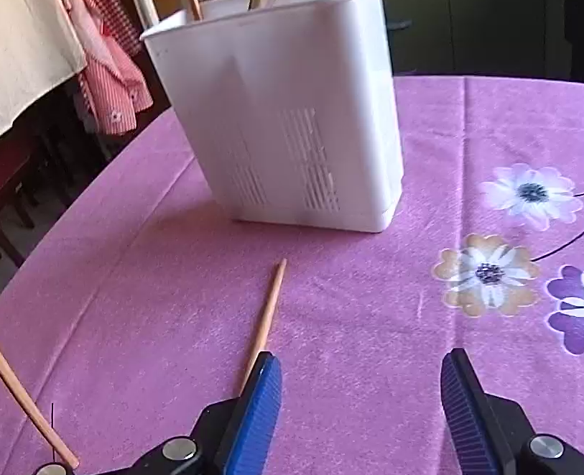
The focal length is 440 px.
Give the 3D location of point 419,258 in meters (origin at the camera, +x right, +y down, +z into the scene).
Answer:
(0.078, 0.013, 0.264)

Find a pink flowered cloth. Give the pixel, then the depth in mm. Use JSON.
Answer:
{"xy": [501, 358], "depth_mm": 199}

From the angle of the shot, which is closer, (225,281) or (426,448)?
(426,448)

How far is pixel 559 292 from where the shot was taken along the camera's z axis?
0.705 ft

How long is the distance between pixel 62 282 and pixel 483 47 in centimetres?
175.7

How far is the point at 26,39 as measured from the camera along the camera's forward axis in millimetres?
1013

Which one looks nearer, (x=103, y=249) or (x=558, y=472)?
(x=558, y=472)

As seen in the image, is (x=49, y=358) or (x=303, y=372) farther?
(x=49, y=358)

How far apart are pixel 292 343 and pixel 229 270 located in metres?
0.082

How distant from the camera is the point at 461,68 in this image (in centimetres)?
166.0

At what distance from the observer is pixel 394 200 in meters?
0.289

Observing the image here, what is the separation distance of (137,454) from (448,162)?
0.298 m

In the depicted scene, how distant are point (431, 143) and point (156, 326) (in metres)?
0.258

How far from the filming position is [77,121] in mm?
2078

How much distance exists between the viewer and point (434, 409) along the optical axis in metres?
0.191

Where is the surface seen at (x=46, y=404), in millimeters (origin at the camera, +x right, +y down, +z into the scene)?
(-175, 112, 259)

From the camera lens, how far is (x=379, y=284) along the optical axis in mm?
259

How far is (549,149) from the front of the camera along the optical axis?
0.307 m
